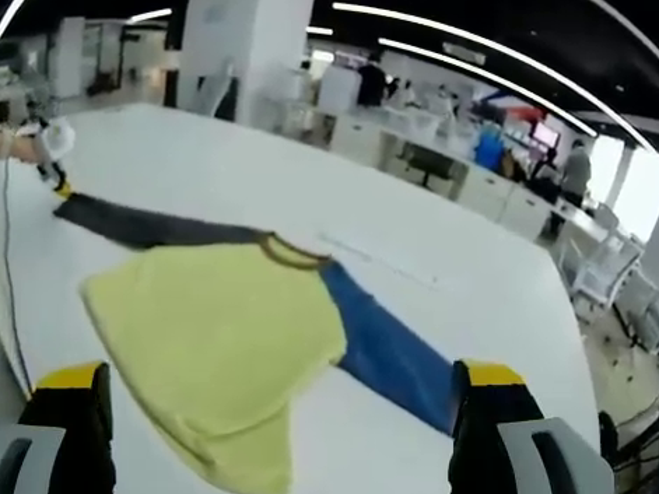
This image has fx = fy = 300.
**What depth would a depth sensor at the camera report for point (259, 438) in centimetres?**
25 cm

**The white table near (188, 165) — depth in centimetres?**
75 cm

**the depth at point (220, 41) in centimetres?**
234 cm

